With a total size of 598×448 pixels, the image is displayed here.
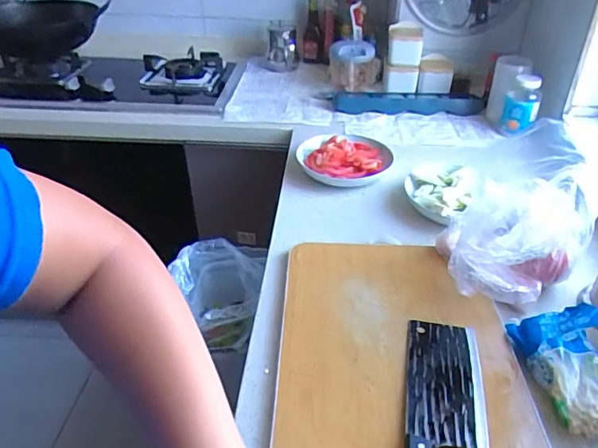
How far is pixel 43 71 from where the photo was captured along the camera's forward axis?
4.663 ft

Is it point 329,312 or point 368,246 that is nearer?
point 329,312

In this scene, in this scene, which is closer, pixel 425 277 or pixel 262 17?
pixel 425 277

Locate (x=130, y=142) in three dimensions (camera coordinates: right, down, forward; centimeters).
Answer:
(-43.1, -20.9, 131.2)

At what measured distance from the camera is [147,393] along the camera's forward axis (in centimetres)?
31.3

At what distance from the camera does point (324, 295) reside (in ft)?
2.342

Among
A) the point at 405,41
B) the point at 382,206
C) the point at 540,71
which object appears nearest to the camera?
the point at 382,206

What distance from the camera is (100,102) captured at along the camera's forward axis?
1.323 metres

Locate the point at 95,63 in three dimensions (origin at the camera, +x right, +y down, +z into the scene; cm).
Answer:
(-62.5, -49.7, 158.3)

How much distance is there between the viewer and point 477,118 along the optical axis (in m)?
1.271

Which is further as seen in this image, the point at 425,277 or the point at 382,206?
the point at 382,206

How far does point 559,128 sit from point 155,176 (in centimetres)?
102.4

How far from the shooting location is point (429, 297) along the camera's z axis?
2.306ft

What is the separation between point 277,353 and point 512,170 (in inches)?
17.58

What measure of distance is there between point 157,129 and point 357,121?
0.494m

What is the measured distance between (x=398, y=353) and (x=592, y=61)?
0.860m

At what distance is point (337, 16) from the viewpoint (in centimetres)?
148.8

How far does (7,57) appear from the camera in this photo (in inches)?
57.33

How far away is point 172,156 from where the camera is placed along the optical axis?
1.312 metres

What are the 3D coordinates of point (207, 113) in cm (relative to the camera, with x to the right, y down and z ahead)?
(-22.9, -27.8, 126.7)

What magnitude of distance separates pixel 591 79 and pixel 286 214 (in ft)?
2.512

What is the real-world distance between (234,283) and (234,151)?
423mm

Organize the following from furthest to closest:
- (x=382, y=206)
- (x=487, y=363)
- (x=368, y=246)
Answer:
1. (x=382, y=206)
2. (x=368, y=246)
3. (x=487, y=363)
